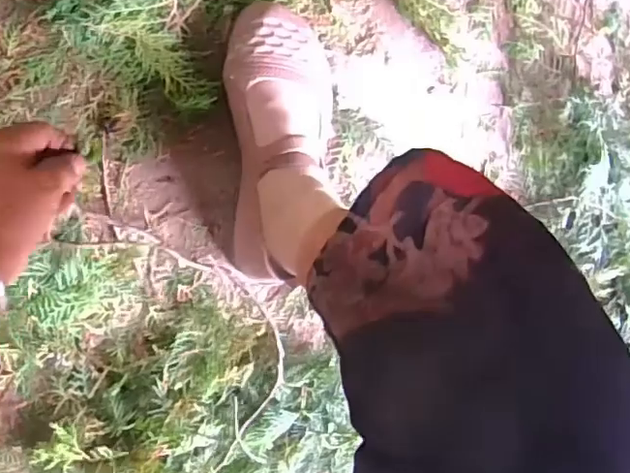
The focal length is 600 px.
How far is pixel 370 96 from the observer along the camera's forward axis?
56.2cm

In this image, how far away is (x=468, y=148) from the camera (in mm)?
625

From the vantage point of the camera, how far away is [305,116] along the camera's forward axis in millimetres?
472

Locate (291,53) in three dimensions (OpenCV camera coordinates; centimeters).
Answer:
(-1.1, -14.4, 46.8)

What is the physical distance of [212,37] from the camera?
0.48 m

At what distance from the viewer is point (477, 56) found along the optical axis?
23.96 inches

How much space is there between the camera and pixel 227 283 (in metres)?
0.52

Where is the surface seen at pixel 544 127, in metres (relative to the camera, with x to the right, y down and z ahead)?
(0.282, -0.125, 0.661)

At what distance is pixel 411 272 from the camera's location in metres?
0.34

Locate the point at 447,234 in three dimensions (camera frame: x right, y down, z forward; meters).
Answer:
(0.074, -0.002, 0.321)

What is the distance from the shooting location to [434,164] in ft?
1.16

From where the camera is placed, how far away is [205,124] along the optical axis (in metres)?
0.49
